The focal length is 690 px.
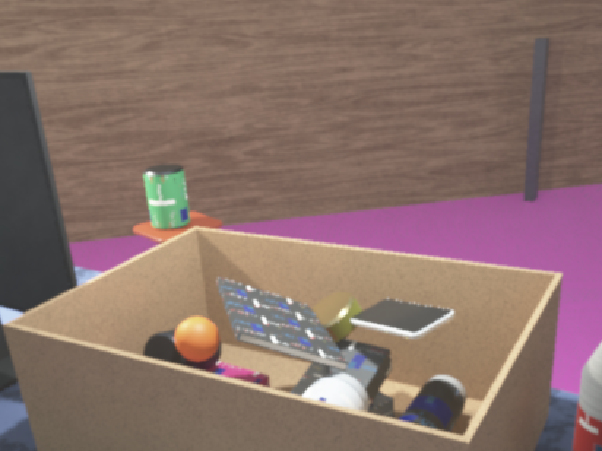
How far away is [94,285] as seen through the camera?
3.245 ft

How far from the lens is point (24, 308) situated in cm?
109.6

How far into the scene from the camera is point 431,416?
0.876 metres

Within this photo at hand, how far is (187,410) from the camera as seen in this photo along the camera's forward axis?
2.437 feet

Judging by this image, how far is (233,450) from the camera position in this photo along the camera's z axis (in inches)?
28.61

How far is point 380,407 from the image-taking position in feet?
3.142

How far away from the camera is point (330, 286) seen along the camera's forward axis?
1.082 meters

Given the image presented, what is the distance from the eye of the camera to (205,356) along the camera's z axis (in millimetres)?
949

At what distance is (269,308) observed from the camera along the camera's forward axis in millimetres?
927
